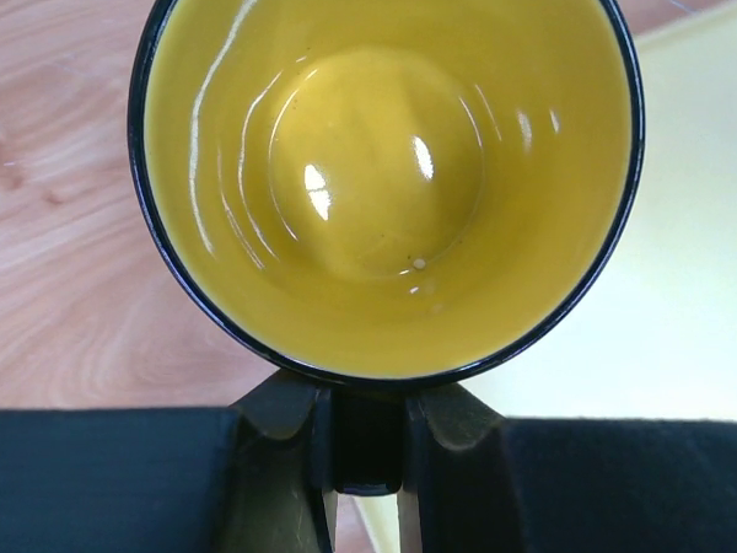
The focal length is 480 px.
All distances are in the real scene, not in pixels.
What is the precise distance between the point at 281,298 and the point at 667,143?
216 millimetres

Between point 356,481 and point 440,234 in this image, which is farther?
point 440,234

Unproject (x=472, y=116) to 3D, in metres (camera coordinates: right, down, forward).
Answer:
(0.027, -0.041, 0.124)

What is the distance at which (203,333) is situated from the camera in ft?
0.768

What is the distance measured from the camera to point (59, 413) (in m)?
0.035

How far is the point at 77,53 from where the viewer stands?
9.07 inches

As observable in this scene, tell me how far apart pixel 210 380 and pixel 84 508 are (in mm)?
216

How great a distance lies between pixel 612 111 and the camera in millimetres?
88

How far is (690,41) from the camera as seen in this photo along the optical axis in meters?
0.227

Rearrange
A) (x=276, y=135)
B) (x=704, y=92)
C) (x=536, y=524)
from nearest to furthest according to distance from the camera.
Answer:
(x=536, y=524) < (x=276, y=135) < (x=704, y=92)

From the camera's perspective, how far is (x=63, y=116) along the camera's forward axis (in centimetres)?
23.1

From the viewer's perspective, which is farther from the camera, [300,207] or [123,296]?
[123,296]

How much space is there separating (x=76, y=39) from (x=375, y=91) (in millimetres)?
190

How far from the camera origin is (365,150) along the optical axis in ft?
0.417

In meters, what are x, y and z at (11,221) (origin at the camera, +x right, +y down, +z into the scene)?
(-0.174, -0.027, 0.232)

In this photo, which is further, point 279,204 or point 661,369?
point 661,369

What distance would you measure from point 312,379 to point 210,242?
0.113 ft

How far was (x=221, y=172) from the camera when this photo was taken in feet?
0.345

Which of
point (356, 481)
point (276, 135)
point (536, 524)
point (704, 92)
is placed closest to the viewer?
point (536, 524)

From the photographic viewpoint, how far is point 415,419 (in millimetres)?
78

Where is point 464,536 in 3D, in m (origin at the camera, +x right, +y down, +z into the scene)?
(0.009, 0.024, 0.044)

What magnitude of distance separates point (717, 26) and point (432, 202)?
8.08 inches

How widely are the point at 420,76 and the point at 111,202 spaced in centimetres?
17.8
